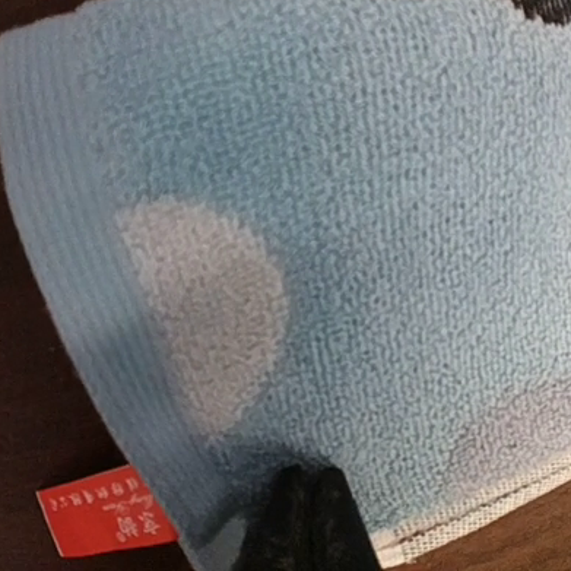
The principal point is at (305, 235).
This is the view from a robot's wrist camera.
Question: Give me the signed offset of the red tag from the camera along each of the axes x right, y down, z forward, in m.
Answer: -0.041, 0.057, 0.085

